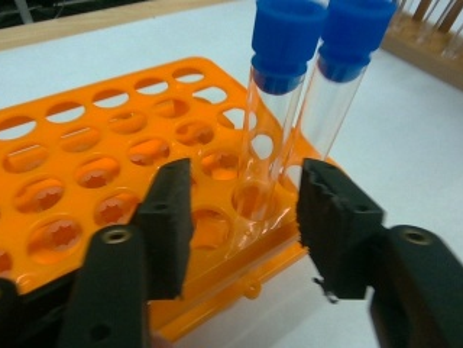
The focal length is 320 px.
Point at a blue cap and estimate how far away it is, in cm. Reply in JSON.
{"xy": [288, 18], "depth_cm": 6.6}
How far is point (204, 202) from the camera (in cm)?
11.8
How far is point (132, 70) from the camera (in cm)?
26.6
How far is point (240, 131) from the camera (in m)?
0.147
